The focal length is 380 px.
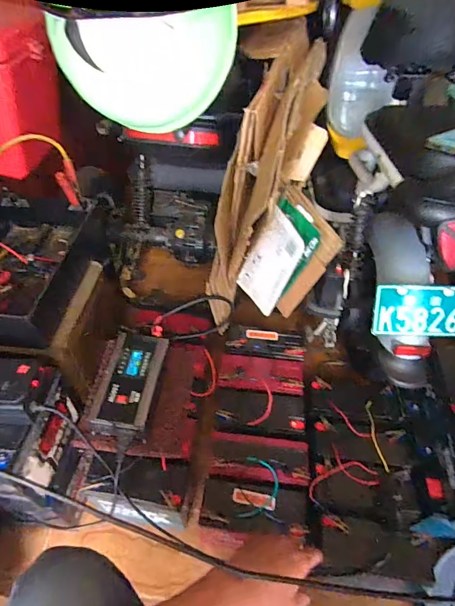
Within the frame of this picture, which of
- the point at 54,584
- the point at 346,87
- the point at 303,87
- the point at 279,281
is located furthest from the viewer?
the point at 346,87

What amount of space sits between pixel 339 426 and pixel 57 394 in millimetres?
519

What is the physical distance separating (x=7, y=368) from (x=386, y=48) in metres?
0.95

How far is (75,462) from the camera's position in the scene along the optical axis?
0.71m

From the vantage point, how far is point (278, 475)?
0.69 meters

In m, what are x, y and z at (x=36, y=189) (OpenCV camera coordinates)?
(-0.416, -0.249, 0.838)

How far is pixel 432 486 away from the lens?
0.67 metres

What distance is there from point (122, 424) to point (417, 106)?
3.078ft

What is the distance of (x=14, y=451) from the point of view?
1.782 ft

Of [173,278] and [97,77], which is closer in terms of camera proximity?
[97,77]

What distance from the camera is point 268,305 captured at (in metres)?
0.85

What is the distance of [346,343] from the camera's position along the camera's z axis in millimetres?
945

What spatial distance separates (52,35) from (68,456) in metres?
0.68

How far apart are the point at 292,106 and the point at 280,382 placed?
52.7 cm

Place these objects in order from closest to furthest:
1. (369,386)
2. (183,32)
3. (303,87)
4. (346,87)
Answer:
(183,32) < (303,87) < (369,386) < (346,87)

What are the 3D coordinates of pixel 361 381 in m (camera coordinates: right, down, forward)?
(0.322, 0.189, 0.922)

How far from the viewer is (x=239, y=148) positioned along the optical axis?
68.6cm

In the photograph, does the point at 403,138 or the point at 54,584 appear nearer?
the point at 54,584

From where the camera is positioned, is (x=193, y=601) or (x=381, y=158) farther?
(x=381, y=158)

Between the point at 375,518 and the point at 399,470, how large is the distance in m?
0.09

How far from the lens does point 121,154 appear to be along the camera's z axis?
1022 mm

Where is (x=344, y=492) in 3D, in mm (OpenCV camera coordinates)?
(209, 340, 689)

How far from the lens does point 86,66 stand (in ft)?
1.84
